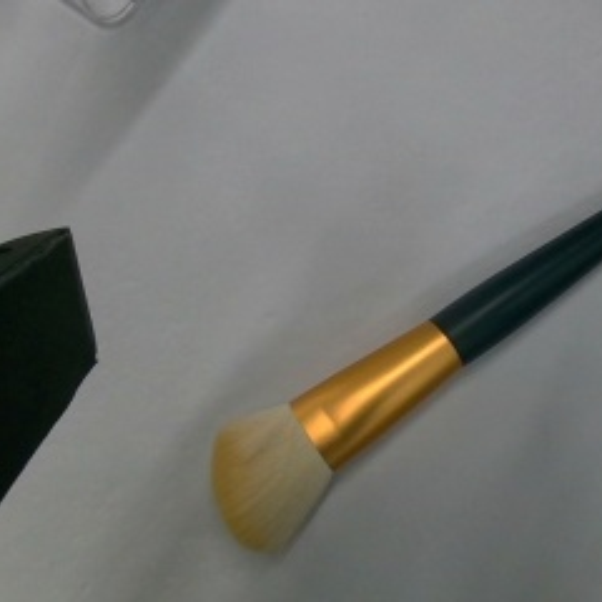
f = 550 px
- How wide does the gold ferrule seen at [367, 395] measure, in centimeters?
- 1.8 centimeters
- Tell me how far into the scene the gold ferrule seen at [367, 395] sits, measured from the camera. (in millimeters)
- 148 millimeters
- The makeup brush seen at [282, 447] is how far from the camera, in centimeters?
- 14.3 centimeters
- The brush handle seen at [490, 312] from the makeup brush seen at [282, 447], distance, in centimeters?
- 6.9 centimeters
